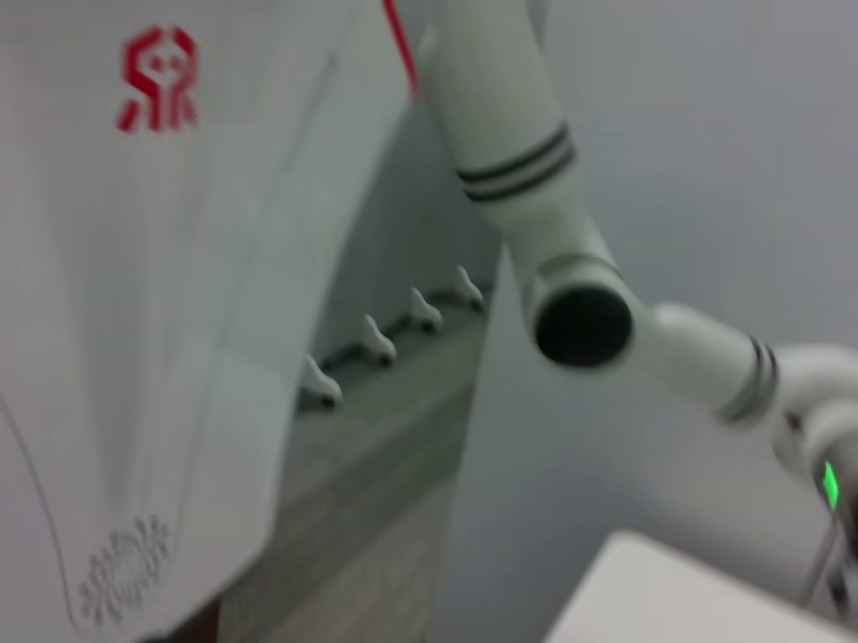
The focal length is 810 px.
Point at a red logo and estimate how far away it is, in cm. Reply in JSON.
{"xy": [158, 63], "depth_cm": 22.2}
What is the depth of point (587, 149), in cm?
79.6
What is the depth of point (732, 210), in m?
0.742
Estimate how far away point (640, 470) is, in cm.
85.8
